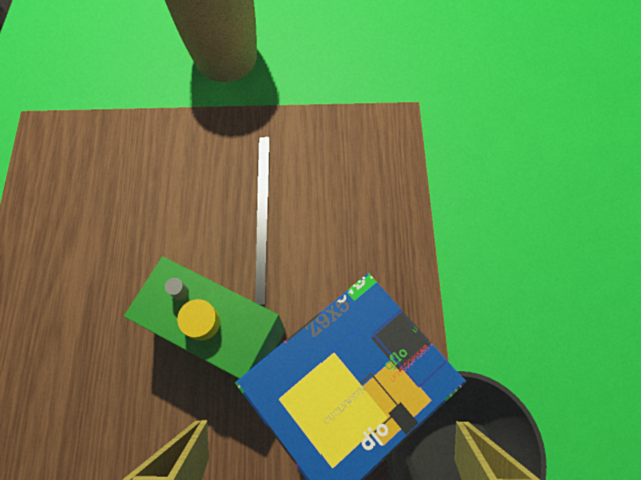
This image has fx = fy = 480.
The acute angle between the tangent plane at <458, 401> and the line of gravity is 39°.
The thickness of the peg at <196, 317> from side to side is 0.025 meters.
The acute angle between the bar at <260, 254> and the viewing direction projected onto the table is 0°.
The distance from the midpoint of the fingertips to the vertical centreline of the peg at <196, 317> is 0.108 meters.
